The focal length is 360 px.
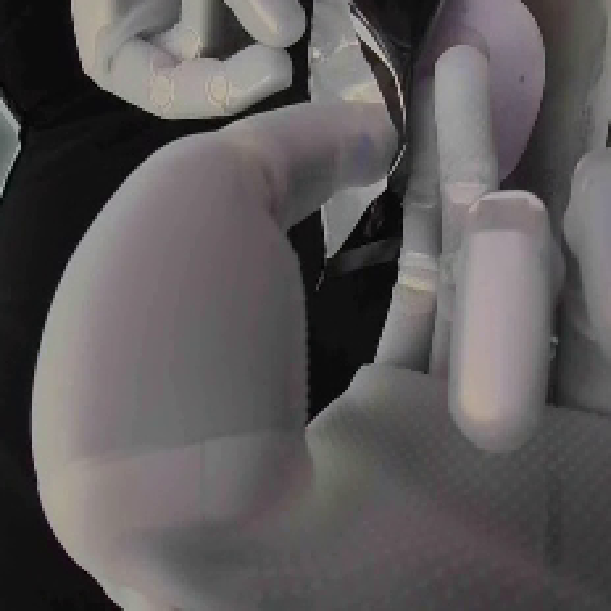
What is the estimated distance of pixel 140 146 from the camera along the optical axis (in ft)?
3.65

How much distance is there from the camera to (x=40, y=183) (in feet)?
3.84

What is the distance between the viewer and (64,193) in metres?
1.12

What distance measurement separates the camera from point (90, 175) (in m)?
1.12

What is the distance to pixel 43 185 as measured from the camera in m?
1.16
